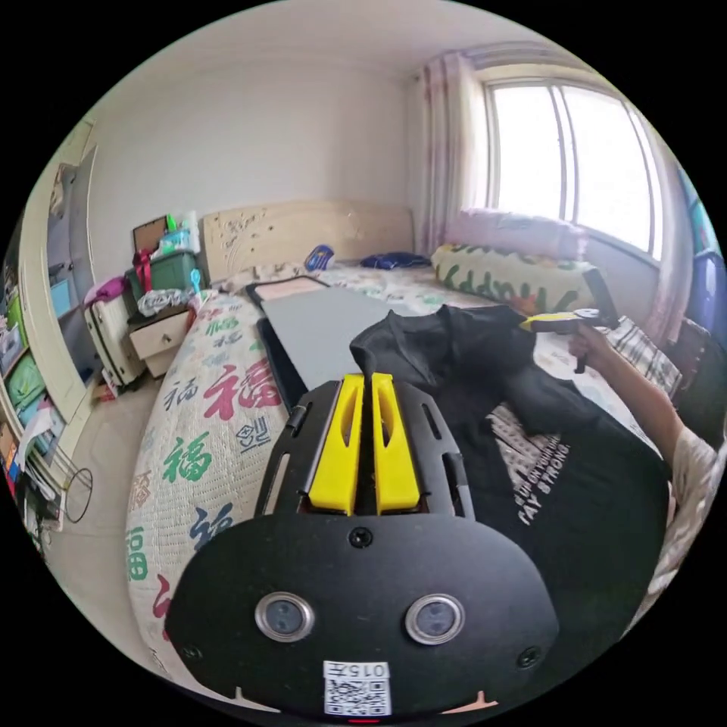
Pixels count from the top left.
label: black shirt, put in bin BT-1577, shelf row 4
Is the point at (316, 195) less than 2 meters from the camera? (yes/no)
no
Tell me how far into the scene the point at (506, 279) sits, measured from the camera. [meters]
1.62
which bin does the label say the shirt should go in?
BT-1577
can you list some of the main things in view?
bed, black shirt, gripper, window, curtains, nightstand, suitcase
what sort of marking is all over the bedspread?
colorful chinese characters
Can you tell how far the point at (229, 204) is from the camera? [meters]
2.18
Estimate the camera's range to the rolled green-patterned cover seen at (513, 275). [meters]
1.55
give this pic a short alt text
gripper over a black t-shirt in a bedroom
